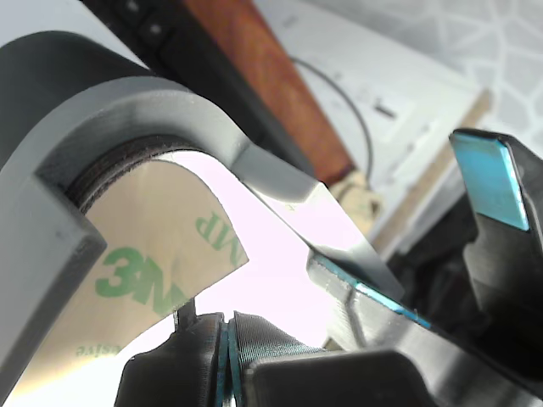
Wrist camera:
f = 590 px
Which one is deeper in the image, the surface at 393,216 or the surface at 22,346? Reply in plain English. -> It's the surface at 393,216.
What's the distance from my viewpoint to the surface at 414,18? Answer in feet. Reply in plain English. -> Approximately 7.0 ft.
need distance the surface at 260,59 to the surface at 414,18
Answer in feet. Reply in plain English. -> Estimated: 5.6 ft.
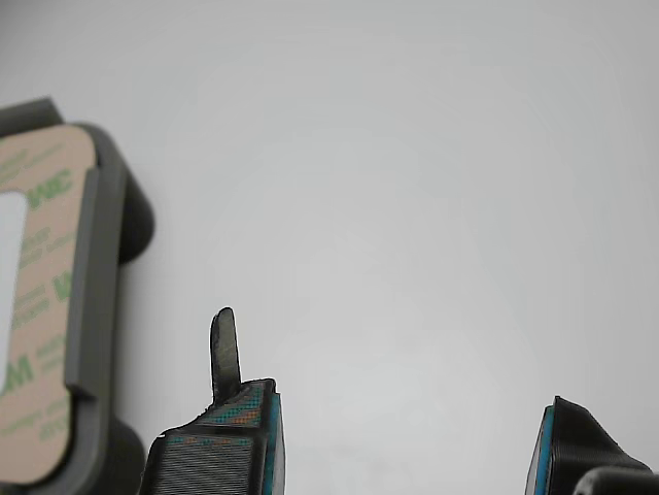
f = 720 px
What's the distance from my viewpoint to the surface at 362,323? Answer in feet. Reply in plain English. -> Approximately 0.9 ft.
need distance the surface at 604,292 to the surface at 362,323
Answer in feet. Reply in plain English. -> Estimated: 0.3 ft.
